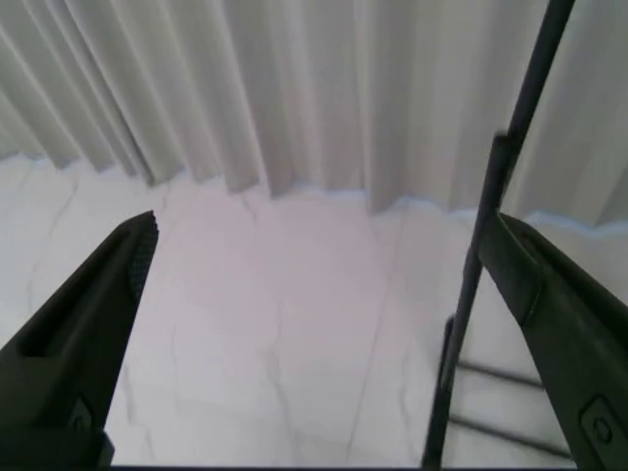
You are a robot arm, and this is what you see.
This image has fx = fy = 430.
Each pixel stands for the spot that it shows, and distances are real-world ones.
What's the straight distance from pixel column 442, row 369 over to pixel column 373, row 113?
The distance is about 0.720 m.
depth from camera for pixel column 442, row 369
It's roughly 1.044 m from the lens.
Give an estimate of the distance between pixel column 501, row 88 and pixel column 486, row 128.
I get 0.119 m.
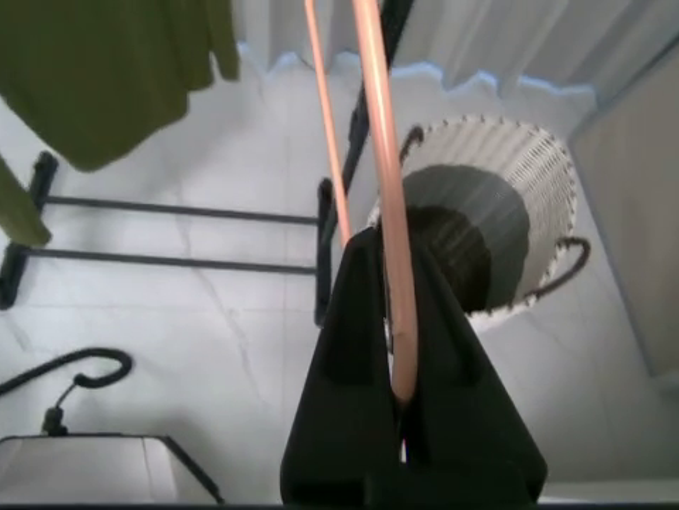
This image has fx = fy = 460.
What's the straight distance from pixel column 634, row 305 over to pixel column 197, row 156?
The distance is about 1.308 m.
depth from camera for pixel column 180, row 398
It's roughly 1.009 m from the lens.
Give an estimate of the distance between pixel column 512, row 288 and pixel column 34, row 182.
I get 1.152 m.
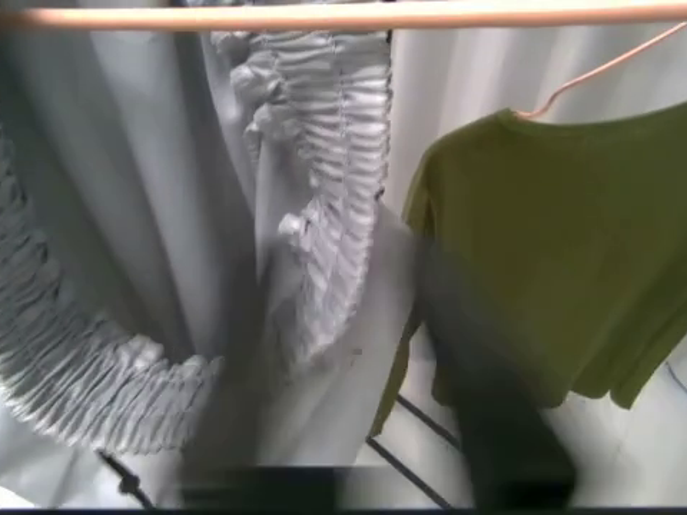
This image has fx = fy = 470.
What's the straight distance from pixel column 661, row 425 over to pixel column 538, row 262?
The distance is about 0.986 m.
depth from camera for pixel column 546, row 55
It's roughly 1.076 m from the lens.
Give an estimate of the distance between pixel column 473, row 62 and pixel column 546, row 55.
I get 0.194 m.
